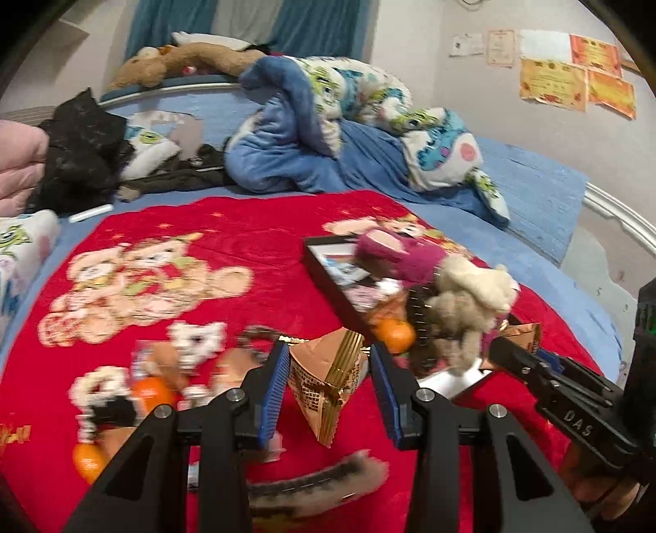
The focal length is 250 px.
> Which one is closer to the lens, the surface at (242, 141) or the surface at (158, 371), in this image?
The surface at (158, 371) is in front.
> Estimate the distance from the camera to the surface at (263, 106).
I'd estimate 31.0 inches.
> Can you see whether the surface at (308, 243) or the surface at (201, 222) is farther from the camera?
That's the surface at (201, 222).
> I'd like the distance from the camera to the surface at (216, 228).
Estimated at 19.7 inches.
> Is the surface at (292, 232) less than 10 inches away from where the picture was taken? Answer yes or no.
No.
